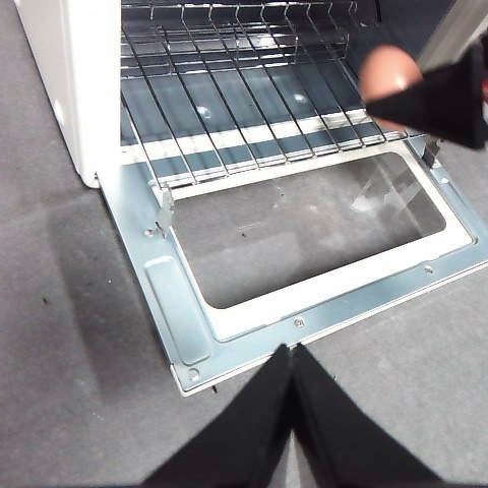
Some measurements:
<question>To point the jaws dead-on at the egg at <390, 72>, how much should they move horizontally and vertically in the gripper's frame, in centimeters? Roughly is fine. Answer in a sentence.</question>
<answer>Correction is 7 cm to the right and 7 cm up.</answer>
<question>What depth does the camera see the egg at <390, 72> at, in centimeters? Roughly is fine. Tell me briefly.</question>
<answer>Roughly 32 cm from the viewpoint.</answer>
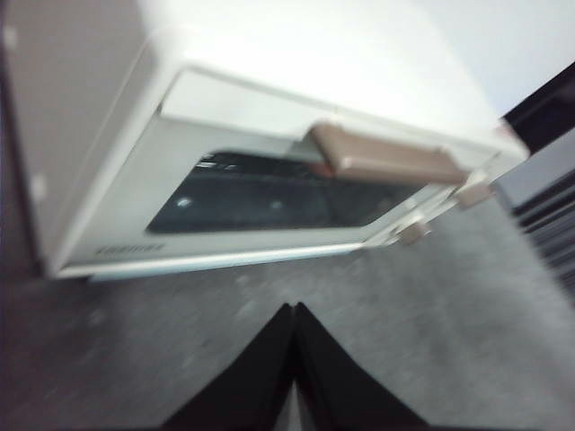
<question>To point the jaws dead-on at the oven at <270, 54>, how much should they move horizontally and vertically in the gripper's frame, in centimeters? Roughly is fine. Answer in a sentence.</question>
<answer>Correction is 1 cm to the left and 7 cm up.</answer>
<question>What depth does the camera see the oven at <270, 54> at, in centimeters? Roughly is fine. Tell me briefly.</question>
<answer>Roughly 17 cm from the viewpoint.</answer>
